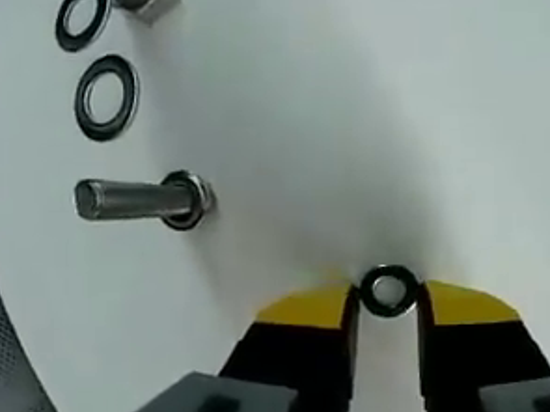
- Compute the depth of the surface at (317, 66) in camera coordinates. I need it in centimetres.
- From the lens, the surface at (317, 66) is about 13.0 centimeters away.
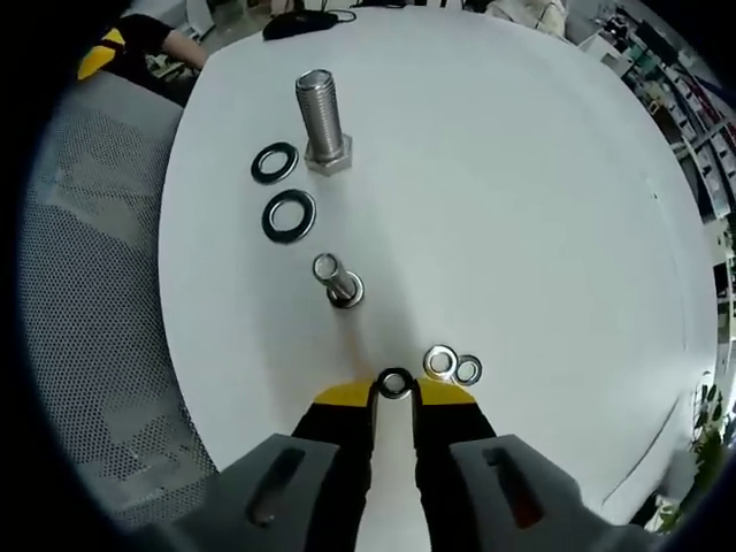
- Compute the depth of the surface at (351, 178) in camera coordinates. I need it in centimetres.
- From the lens, the surface at (351, 178) is about 14.5 centimeters away.
